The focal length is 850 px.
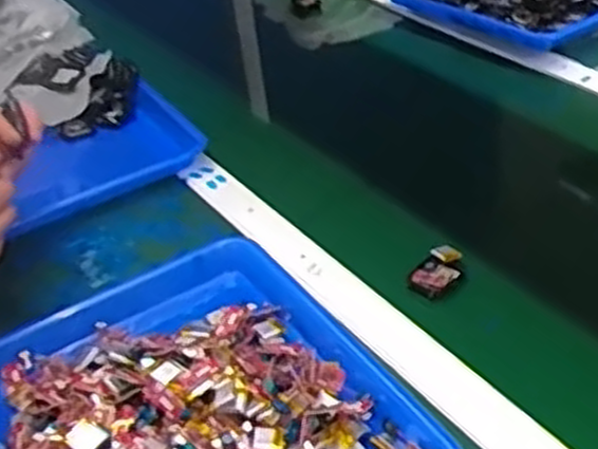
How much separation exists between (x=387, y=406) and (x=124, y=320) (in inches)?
9.42

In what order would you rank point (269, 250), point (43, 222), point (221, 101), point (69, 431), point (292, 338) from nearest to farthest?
1. point (69, 431)
2. point (292, 338)
3. point (269, 250)
4. point (43, 222)
5. point (221, 101)

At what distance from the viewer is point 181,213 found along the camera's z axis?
0.819m

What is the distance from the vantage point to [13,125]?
2.337 ft

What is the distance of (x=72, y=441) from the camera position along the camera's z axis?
0.559 metres

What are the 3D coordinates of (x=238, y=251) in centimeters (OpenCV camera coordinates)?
(-5.0, 2.3, 73.3)

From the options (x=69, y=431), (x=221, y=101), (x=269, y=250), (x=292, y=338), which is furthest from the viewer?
(x=221, y=101)

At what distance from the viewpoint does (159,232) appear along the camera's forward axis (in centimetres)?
80.2

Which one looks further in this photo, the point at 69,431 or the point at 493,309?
the point at 493,309

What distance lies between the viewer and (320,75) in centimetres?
155.0

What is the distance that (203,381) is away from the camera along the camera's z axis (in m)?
0.603

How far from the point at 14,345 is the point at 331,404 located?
0.261 m

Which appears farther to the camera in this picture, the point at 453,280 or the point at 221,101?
the point at 221,101

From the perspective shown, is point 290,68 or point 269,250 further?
point 290,68

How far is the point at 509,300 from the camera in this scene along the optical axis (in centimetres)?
65.7

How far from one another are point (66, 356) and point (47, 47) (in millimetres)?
521

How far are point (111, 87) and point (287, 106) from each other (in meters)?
0.604

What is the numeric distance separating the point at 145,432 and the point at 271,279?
0.200 meters

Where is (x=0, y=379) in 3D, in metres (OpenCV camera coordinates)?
(-0.218, 0.114, 0.669)

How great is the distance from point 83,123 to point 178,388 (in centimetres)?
48.1

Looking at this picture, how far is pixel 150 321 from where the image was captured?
71.5 centimetres

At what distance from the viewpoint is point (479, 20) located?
1049 millimetres

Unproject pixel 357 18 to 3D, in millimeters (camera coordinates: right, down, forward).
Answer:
(98, -345, 1401)
